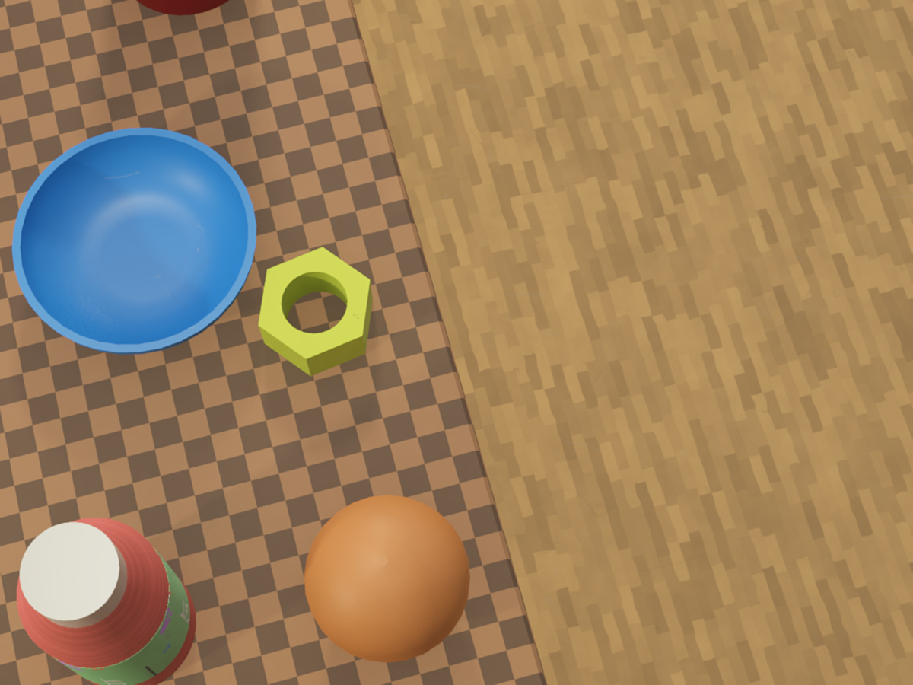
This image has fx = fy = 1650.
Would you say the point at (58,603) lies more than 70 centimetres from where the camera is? No.
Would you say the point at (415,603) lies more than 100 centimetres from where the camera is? No.
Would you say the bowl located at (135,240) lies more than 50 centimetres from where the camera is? Yes.
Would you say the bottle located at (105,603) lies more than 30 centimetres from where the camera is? Yes.
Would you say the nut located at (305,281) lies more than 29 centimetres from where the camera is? Yes.
